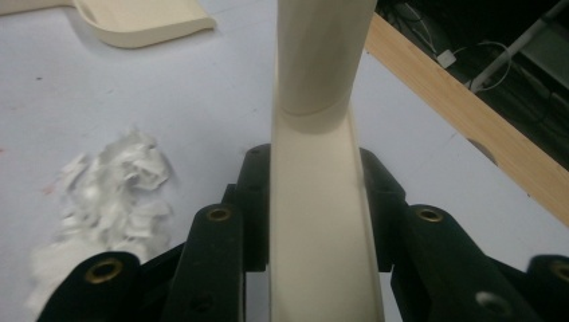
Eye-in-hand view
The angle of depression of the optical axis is 58°.
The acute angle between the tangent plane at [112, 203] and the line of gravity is 90°.
